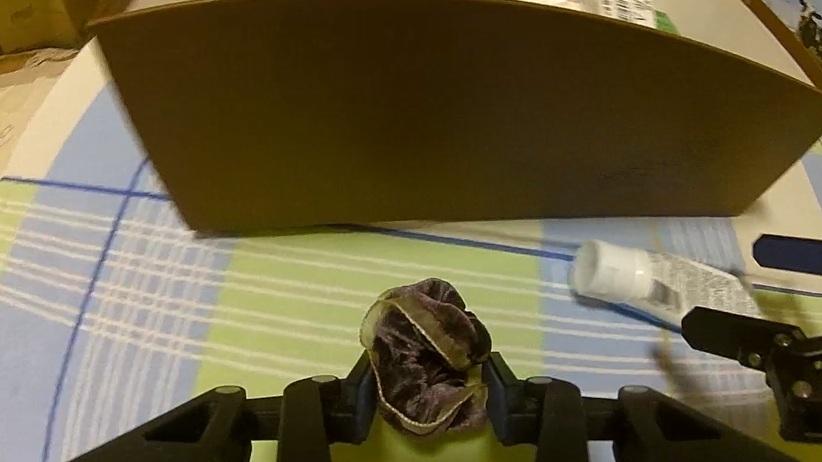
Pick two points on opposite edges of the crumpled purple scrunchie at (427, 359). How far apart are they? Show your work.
Real size ≈ 5.0 cm
Edge pixels: (409, 285), (450, 432)
Size in the image = sqrt((450 - 409)^2 + (432 - 285)^2) = 153 px
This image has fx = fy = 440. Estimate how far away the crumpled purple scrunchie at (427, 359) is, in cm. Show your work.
Depth = focal length * real size / size in the image = 440 * 5.0 / 153 = 14.4 cm
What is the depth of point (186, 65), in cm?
10.5
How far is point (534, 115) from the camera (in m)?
0.148
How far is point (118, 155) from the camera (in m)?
0.199
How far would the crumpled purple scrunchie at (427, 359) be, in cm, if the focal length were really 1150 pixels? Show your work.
Depth = focal length * real size / size in the image = 1150 * 5.0 / 153 = 37.6 cm
